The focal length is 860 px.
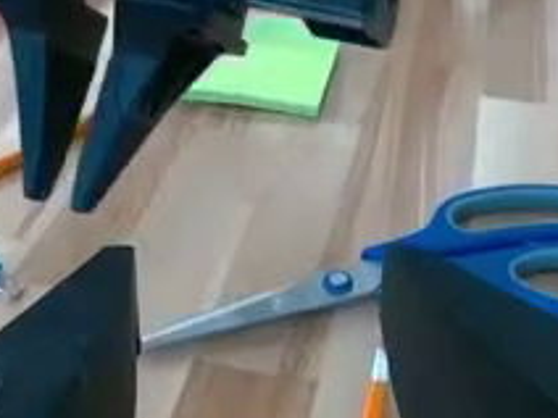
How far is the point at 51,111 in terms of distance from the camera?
0.952 feet

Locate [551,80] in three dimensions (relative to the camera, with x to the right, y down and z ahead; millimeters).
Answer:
(138, -67, 445)

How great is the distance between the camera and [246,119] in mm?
419

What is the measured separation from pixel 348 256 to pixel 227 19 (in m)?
0.12

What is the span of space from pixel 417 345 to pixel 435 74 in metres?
0.37

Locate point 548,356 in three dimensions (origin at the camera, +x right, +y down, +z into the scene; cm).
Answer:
(2.3, 1.3, 7.9)

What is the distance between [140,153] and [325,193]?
0.292ft

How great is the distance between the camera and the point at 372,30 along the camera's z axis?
26.2 cm

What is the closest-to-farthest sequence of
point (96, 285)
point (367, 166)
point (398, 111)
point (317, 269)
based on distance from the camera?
1. point (96, 285)
2. point (317, 269)
3. point (367, 166)
4. point (398, 111)

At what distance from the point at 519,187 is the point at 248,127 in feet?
0.42

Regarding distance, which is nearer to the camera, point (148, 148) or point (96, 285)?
point (96, 285)

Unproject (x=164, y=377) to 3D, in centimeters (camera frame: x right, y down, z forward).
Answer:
(-4.0, 5.7, 29.6)

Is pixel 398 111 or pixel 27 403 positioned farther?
pixel 398 111

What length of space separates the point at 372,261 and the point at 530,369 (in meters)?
0.26

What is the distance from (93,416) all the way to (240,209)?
290 millimetres

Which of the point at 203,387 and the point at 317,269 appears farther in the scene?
the point at 317,269

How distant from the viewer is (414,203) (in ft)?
1.21

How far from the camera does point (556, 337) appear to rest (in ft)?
0.27

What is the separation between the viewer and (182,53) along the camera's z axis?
10.80 inches

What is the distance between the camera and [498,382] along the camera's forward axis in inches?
3.11

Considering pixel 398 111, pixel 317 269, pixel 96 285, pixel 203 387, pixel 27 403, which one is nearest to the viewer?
pixel 27 403

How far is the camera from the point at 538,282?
32.8 cm

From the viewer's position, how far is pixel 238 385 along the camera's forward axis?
295 mm
